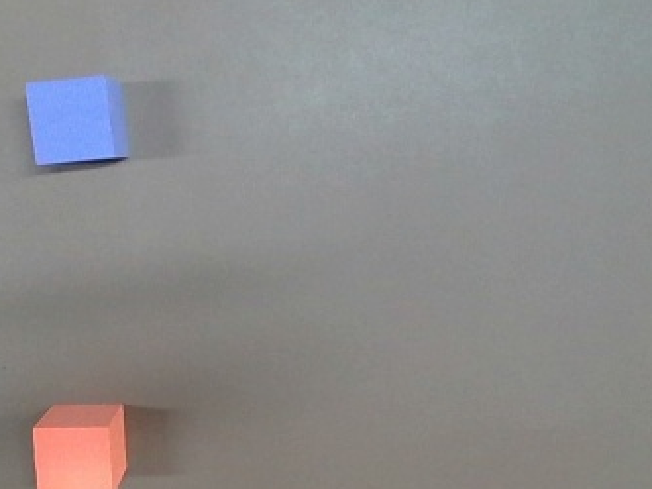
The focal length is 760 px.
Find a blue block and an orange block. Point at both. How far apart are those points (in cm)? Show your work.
Blue block: pixel (73, 114), depth ≈ 56.4 cm
Orange block: pixel (77, 438), depth ≈ 61.0 cm
Difference across the image ≈ 24.9 cm
Depth difference = 61.0 - 56.4 = 4.6 cm
Straight-line distance = √(difference across the image² + depth difference²) = √(24.9² + 4.6²) = 25.3 cm
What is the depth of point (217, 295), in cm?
64.5
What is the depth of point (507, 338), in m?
0.642
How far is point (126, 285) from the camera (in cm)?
64.6
